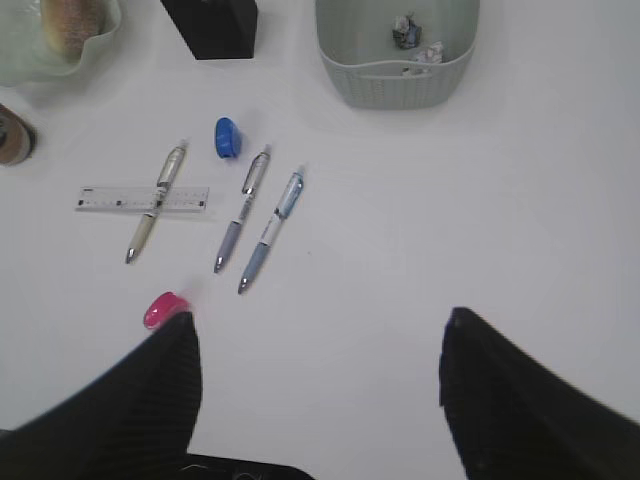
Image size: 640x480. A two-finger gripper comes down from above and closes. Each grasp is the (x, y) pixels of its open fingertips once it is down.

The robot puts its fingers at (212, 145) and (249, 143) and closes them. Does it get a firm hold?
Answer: Yes

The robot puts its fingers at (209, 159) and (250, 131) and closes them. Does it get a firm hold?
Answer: Yes

